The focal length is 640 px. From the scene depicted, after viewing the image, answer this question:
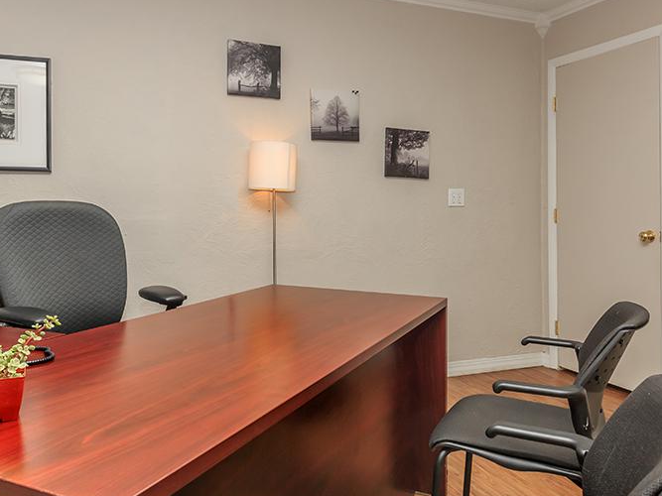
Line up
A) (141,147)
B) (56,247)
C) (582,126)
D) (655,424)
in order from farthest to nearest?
1. (582,126)
2. (141,147)
3. (56,247)
4. (655,424)

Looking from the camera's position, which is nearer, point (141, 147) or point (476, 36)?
point (141, 147)

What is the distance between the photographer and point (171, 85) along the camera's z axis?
3654mm

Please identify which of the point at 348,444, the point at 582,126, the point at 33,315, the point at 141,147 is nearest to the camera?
the point at 348,444

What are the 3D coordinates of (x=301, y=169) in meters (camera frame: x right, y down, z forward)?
(-0.18, -0.49, 3.98)

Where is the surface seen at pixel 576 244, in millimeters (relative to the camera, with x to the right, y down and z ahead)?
(1661, -21, 4372)

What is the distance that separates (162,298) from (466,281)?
97.8 inches

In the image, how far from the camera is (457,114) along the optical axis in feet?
14.5

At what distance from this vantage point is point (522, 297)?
462 centimetres

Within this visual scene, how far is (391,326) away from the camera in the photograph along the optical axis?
1863 millimetres

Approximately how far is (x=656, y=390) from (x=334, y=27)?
3.48 m

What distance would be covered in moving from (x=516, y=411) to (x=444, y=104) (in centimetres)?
279

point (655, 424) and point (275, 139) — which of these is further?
point (275, 139)

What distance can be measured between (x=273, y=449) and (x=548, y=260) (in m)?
3.81

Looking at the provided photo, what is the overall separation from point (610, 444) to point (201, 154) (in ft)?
10.0

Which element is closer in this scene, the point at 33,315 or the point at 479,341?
the point at 33,315

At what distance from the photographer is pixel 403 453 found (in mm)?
2252

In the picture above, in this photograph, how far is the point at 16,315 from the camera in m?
2.09

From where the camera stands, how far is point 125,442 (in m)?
0.88

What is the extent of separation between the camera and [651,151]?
3790 millimetres

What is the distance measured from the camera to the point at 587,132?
4261mm

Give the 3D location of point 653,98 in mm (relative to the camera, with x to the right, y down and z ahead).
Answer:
(1875, -866, 3779)

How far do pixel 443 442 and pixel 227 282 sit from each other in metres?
2.30
